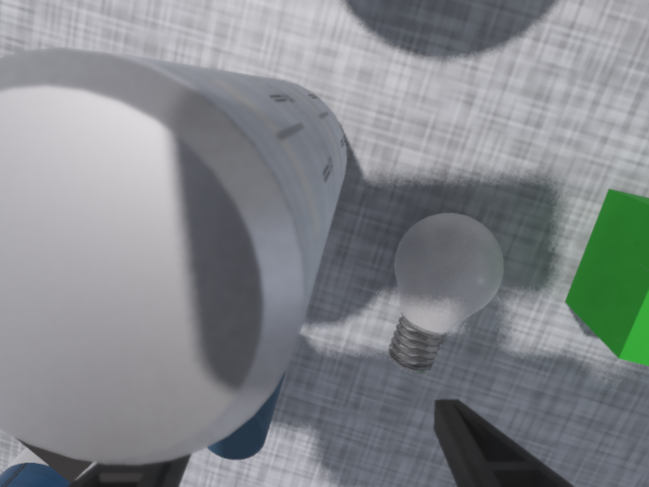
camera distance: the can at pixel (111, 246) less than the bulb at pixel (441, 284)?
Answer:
yes
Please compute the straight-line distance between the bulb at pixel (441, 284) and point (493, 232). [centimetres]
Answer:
4.2 cm
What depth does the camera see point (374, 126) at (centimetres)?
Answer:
18.2 cm
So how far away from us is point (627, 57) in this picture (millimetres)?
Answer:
170 mm
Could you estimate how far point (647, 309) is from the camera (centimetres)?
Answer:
14.8 cm
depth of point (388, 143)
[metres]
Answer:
0.183 m
